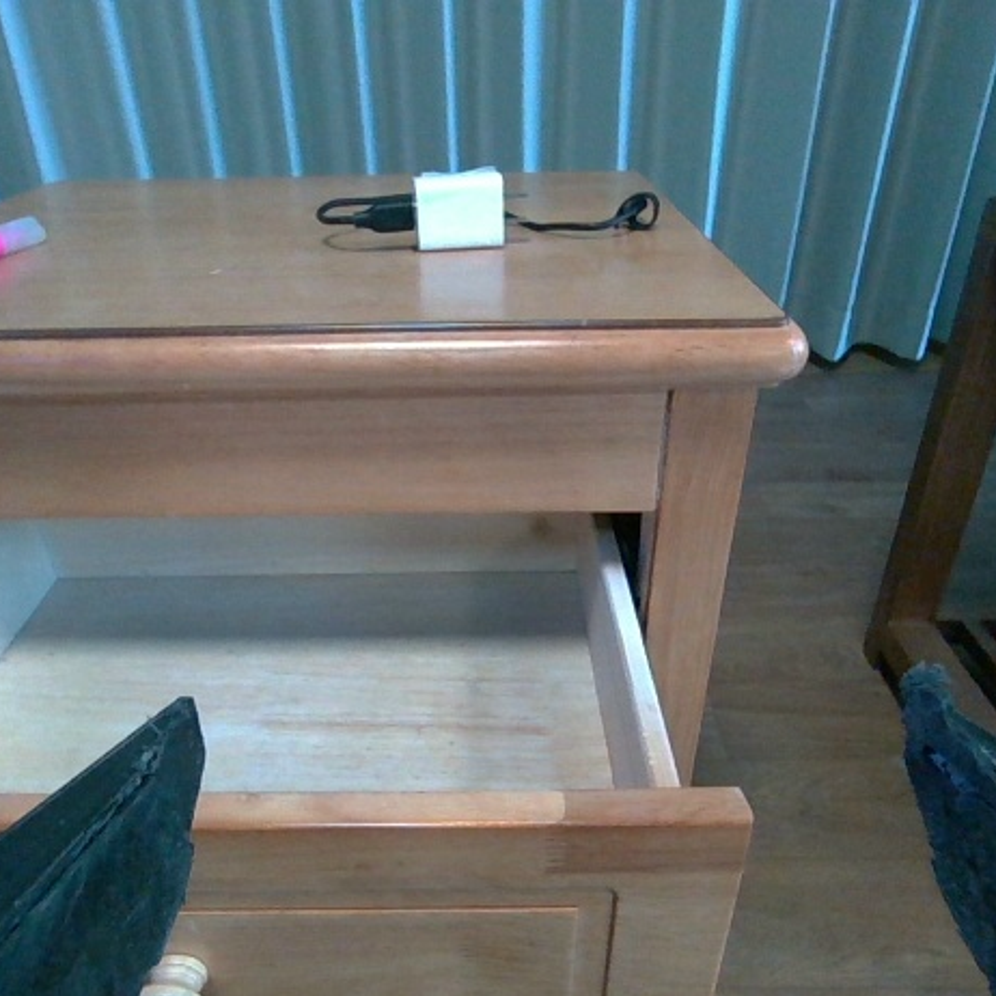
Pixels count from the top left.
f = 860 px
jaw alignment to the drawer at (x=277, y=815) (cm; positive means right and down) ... -6.5, 13.1
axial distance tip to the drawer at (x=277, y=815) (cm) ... 10.0
